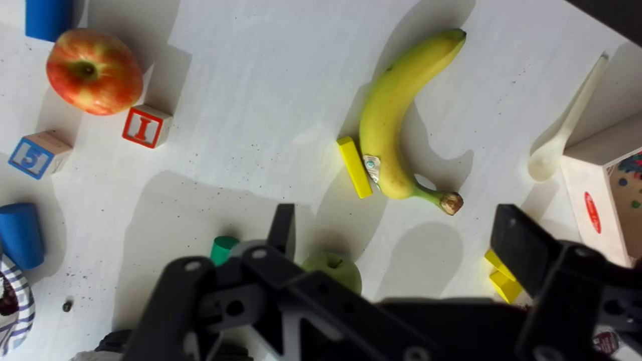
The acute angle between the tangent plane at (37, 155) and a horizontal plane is 3°.
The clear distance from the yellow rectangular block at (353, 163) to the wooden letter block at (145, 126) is 16.1cm.
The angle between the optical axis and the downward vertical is 17°.
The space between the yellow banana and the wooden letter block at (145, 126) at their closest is 18.0cm.
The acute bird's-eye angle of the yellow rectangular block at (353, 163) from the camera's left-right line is 67°.
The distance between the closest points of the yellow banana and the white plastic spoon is 9.0cm.
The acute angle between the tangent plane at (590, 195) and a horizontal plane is 88°.
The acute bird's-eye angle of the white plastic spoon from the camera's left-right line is 71°.
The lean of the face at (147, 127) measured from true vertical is 89°.
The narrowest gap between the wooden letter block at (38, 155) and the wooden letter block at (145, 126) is 5.5cm.
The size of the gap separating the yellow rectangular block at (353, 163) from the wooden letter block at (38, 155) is 24.9cm.
